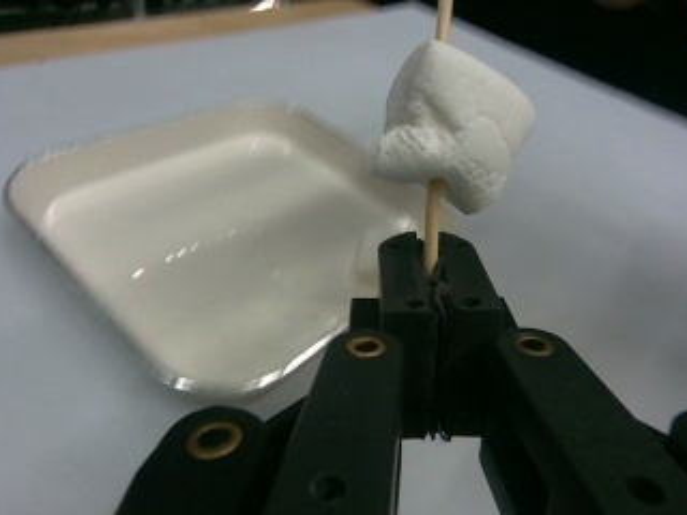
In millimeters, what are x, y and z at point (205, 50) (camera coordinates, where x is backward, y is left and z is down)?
(-357, 103, -156)

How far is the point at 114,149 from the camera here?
228 millimetres

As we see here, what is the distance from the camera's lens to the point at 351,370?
0.068 meters

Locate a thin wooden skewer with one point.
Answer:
(432, 222)

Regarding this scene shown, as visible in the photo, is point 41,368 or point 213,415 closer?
point 213,415

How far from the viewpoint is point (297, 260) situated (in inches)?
8.24

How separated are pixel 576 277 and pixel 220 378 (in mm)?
176

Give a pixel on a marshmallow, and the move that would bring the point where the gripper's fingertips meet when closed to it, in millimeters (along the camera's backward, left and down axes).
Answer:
(454,129), offset (15, -5, -35)

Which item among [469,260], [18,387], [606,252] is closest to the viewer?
[469,260]

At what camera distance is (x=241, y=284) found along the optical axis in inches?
7.68

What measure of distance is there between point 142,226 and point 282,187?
0.070 m

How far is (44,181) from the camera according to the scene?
8.24 inches

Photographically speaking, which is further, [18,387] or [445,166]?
[18,387]

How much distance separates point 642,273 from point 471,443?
0.502 feet

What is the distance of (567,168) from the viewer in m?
0.310

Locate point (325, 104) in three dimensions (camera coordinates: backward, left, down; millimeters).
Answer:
(-323, 12, -106)

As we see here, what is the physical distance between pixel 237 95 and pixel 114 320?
0.661ft

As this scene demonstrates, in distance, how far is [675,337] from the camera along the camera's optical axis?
20.8 centimetres

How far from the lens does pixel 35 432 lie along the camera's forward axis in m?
0.145
